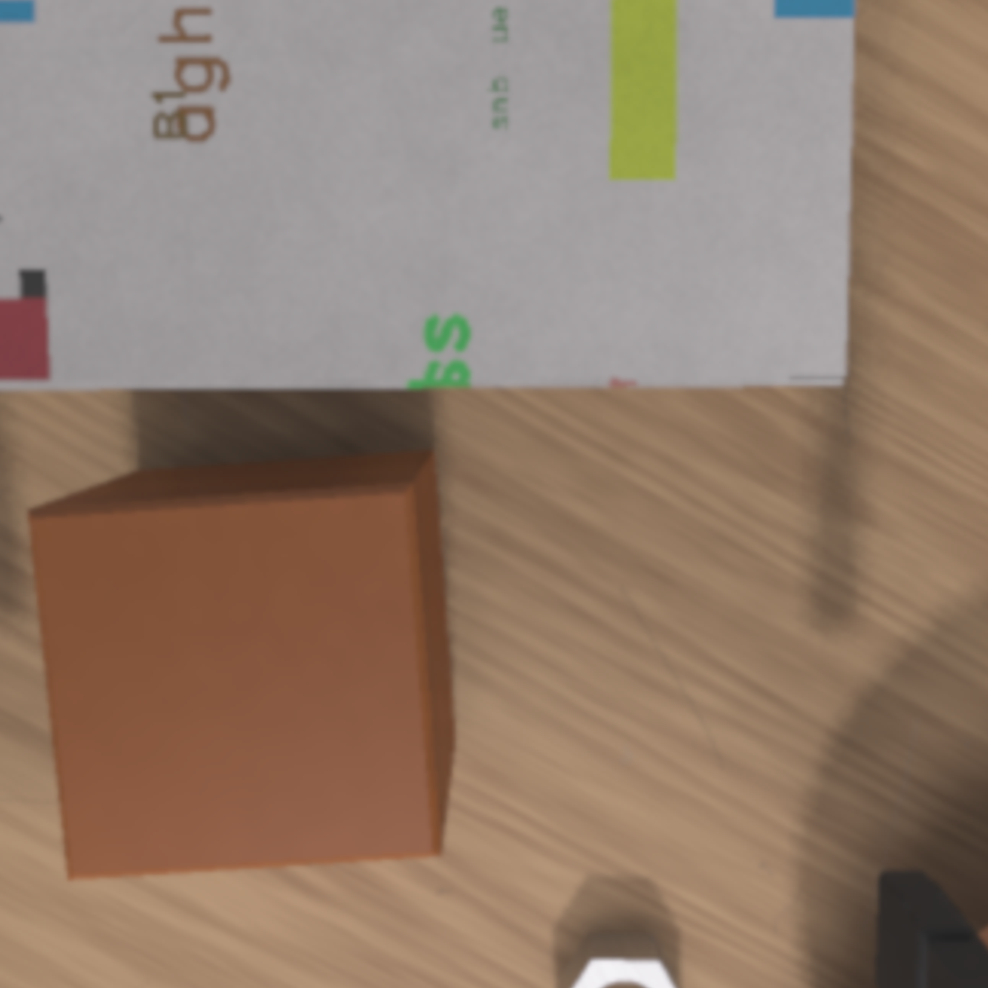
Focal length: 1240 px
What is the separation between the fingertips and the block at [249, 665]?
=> 1.5 in
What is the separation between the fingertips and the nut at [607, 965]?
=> 1.6 in
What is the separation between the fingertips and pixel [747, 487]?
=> 2.9 in
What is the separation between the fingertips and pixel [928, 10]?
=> 5.3 in
